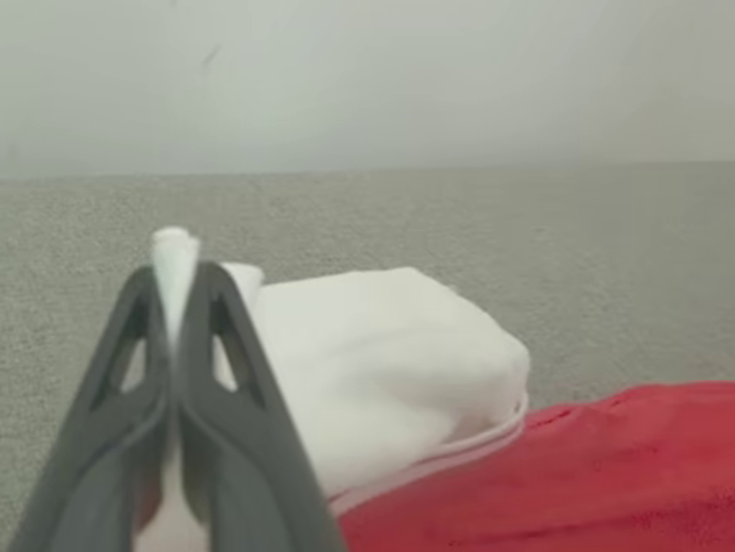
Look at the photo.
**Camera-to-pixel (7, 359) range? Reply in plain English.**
The camera is 9.0 inches from pixel (7, 359).

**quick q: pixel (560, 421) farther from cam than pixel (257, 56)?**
No

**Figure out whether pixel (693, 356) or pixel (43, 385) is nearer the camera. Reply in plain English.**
That's pixel (43, 385).

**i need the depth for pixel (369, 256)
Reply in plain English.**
The camera is 14.0 inches from pixel (369, 256).

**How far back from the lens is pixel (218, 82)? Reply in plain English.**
About 19.7 inches.

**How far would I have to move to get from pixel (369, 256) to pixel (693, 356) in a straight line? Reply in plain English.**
That's roughly 5.3 inches.

